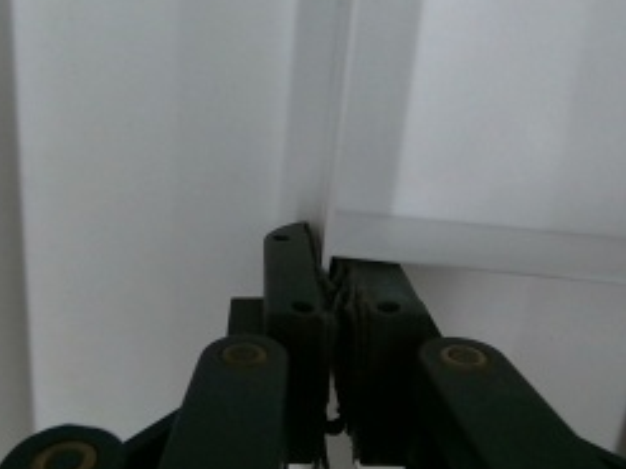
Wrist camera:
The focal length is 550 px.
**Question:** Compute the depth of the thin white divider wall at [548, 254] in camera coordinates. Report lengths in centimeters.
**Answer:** ~10.7 centimeters

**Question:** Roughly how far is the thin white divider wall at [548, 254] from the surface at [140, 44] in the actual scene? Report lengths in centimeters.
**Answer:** ~10.4 centimeters

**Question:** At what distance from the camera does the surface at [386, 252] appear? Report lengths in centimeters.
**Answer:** ~9.9 centimeters

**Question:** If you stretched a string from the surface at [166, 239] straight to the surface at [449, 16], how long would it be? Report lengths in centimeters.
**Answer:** ~8.9 centimeters

